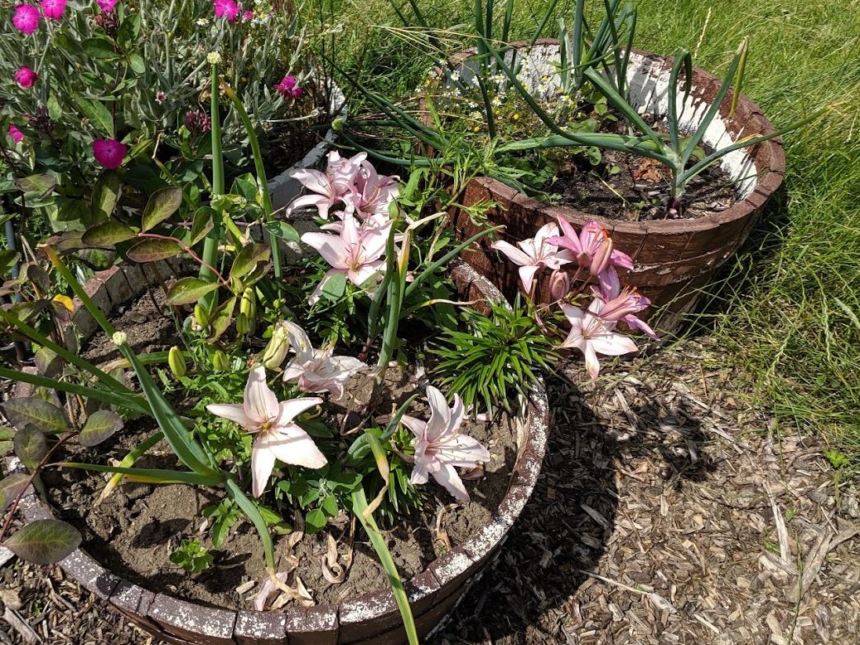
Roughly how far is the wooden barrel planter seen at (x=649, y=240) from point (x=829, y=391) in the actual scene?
Approximately 1.5 feet
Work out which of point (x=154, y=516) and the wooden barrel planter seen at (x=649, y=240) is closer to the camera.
Point (x=154, y=516)
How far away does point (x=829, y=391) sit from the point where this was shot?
Approximately 4.8 feet
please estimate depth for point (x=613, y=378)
Approximately 5.0 feet
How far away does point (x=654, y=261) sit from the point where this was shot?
Approximately 4.5 feet
